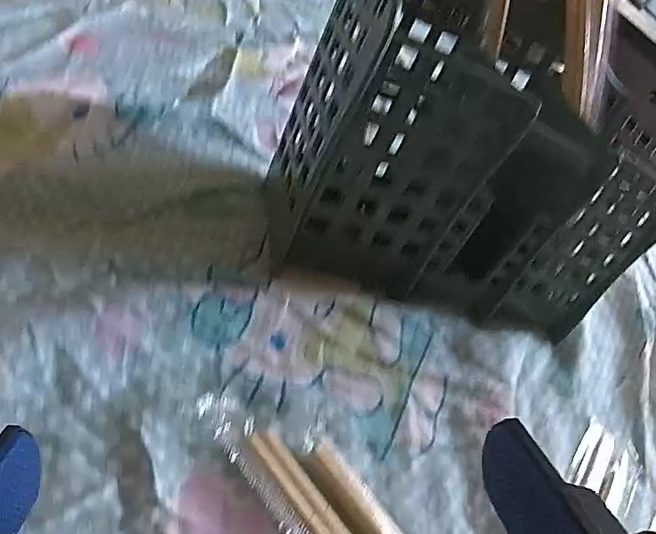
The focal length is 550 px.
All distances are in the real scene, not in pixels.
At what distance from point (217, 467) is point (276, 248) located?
96 mm

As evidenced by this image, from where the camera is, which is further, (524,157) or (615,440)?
(615,440)

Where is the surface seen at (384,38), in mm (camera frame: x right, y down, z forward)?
(19, -69, 158)

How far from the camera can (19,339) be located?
0.144m

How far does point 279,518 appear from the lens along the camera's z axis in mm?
148

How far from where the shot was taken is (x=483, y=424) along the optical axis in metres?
0.210

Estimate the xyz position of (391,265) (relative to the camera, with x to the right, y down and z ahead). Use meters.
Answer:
(0.026, -0.001, 0.229)

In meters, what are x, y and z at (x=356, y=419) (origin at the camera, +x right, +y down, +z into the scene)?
(0.011, 0.053, 0.187)

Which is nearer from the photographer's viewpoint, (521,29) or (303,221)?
(303,221)

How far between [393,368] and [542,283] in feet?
0.308

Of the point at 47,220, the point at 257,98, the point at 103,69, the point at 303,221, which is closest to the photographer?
the point at 47,220

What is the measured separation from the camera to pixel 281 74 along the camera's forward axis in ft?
1.124

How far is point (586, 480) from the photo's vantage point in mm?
216

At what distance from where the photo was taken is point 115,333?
0.161 m

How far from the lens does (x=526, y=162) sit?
200 millimetres

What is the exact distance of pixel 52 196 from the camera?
0.613ft

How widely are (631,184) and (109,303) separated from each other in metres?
0.213

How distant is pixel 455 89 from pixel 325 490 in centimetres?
13.5

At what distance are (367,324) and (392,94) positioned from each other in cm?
9.0

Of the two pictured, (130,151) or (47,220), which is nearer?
(47,220)

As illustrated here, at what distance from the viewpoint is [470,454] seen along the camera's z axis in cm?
19.7

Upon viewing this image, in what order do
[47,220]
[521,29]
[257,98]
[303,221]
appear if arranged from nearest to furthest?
[47,220] < [303,221] < [521,29] < [257,98]

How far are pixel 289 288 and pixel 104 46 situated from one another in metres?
0.192
